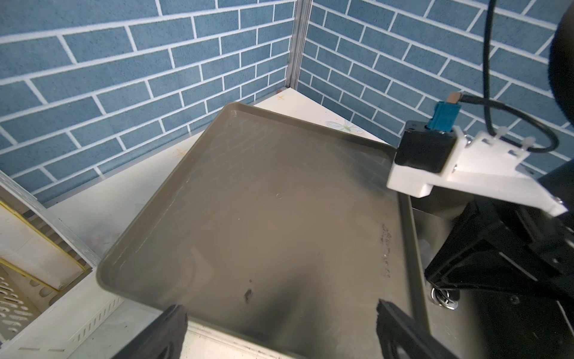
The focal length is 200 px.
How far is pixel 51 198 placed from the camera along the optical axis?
0.375 meters

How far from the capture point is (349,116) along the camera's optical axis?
0.681 meters

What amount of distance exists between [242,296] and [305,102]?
0.644m

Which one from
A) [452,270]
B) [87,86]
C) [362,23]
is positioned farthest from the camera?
[362,23]

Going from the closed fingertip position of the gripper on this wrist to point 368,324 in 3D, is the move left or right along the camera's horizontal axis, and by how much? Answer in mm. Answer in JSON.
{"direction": "right", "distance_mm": 53}

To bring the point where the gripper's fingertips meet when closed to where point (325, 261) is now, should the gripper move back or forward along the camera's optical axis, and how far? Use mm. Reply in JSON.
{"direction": "forward", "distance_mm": 45}

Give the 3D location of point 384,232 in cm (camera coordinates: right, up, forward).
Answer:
(8.4, -3.0, 16.1)

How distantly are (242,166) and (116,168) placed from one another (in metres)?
0.413

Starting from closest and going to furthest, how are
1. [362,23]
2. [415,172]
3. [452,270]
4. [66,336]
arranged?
[415,172]
[452,270]
[66,336]
[362,23]

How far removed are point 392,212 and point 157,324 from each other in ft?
0.580

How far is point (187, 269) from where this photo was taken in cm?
12.6

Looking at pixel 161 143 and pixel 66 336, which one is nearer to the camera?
pixel 66 336

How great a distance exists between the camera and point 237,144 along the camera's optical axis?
0.198 m

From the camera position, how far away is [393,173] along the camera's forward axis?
0.150 m

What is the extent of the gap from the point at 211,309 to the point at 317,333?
6.2 cm

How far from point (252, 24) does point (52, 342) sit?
0.635 m

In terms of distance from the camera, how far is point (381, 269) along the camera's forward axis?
143 mm

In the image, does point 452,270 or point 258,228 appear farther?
point 452,270

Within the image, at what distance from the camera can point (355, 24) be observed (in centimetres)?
53.4

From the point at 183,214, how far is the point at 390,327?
0.139 metres

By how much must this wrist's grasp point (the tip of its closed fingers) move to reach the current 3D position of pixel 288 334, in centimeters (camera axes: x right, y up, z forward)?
(0.4, -2.4, 1.7)

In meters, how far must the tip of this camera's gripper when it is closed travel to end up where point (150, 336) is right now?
0.052

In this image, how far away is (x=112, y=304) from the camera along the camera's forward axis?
26.8 cm

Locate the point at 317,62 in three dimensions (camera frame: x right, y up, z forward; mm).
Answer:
(122, 396, 652)

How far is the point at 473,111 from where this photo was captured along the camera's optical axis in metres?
0.474

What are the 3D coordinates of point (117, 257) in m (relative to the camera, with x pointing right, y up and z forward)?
(-0.099, -0.036, 0.121)
